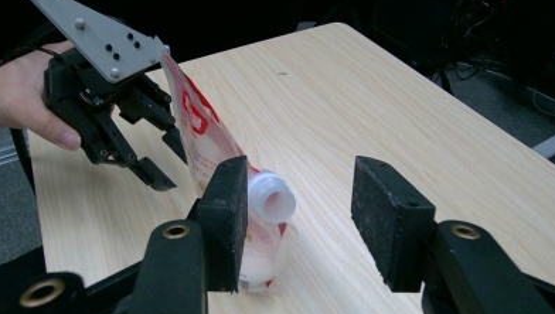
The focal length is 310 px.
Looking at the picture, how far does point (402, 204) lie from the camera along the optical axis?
7.3cm

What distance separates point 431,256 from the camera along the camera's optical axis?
7.2 centimetres

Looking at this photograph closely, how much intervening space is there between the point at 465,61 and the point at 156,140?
1820 millimetres

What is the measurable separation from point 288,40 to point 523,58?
154.7 centimetres

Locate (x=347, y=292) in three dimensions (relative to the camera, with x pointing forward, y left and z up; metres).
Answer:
(0.296, -0.068, -0.131)

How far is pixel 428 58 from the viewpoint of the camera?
1.53 m

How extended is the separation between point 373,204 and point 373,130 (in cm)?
37.6

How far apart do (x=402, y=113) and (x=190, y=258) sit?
46.8 cm

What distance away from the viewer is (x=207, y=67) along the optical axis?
52.5 centimetres

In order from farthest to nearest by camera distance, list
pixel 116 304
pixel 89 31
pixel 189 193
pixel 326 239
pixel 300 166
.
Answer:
pixel 300 166, pixel 189 193, pixel 326 239, pixel 89 31, pixel 116 304

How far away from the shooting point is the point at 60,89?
227 mm

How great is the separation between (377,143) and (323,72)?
6.77 inches

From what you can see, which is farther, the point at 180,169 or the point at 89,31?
the point at 180,169

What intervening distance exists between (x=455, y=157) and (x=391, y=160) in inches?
3.58

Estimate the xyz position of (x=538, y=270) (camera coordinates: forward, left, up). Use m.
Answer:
(0.319, -0.272, -0.119)

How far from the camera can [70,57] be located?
0.23 m

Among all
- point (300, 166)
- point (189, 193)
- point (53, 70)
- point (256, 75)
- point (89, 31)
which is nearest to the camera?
point (89, 31)

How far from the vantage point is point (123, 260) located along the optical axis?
0.997 ft

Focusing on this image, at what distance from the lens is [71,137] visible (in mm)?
242

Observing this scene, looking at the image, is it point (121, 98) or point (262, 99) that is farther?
point (262, 99)

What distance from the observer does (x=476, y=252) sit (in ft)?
0.20

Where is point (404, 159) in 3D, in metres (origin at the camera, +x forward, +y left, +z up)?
(0.411, -0.169, -0.003)
